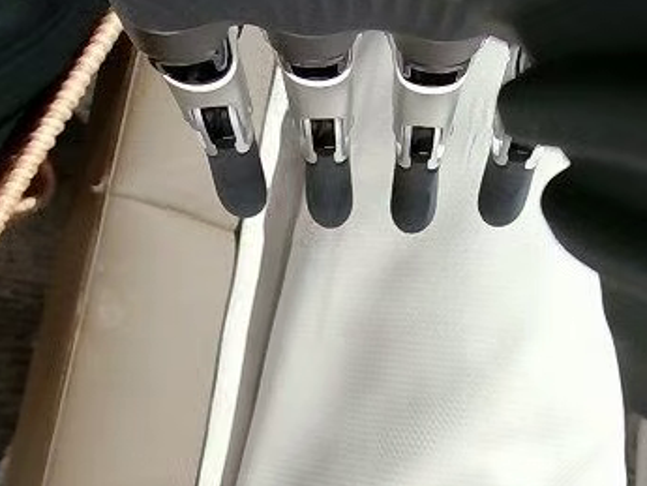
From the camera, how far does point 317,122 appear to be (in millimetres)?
161

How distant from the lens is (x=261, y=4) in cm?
8.9

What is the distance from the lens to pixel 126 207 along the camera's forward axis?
41.5cm

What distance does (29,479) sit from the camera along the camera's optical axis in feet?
1.202

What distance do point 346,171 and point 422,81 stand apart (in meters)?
0.044

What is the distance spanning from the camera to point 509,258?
35.8 centimetres

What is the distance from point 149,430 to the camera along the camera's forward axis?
37.3cm

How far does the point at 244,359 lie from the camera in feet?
1.327

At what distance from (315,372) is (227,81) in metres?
0.255

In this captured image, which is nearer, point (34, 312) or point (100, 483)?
point (100, 483)

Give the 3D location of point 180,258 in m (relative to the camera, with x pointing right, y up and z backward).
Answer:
(-0.095, -0.012, -0.417)

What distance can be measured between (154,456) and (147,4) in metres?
0.332

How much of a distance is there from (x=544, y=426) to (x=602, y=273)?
0.988 feet

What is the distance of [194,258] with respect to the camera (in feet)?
1.379

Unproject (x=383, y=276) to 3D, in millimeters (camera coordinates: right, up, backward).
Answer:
(39, -22, -372)

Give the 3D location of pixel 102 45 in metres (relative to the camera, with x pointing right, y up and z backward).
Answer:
(-0.135, 0.118, -0.408)

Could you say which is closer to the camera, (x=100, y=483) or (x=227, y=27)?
(x=227, y=27)

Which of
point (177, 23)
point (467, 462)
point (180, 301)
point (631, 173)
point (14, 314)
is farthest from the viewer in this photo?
point (14, 314)

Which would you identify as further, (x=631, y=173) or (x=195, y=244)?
(x=195, y=244)

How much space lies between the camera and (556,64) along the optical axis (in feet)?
0.205

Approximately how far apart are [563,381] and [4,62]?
37.1cm

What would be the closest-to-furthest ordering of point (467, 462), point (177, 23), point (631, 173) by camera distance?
1. point (631, 173)
2. point (177, 23)
3. point (467, 462)

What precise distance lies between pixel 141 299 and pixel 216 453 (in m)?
0.112
